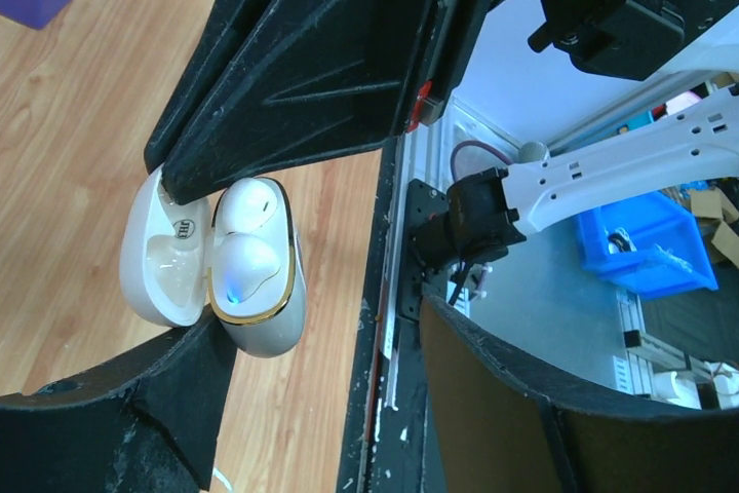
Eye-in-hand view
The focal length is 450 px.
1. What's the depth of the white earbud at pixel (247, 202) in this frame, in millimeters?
123
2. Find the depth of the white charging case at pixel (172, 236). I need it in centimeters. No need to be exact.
12
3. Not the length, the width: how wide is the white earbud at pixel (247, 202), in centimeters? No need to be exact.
2
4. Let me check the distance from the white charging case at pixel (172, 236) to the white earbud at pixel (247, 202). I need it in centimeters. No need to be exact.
2
